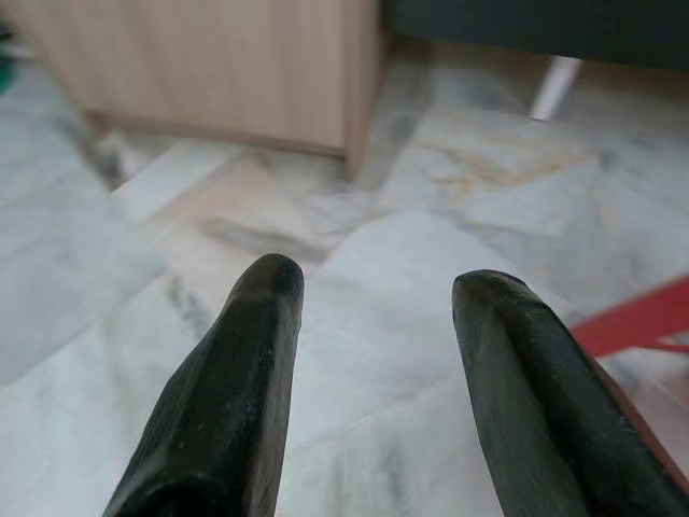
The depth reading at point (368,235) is 32.8 in.
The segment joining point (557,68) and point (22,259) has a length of 42.8 in.
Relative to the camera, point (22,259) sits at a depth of 32.1 in.
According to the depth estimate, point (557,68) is 33.6 in from the camera.
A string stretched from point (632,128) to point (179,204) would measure 38.6 in.
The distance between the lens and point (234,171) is 35.4 in.
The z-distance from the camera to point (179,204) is 34.0 in.
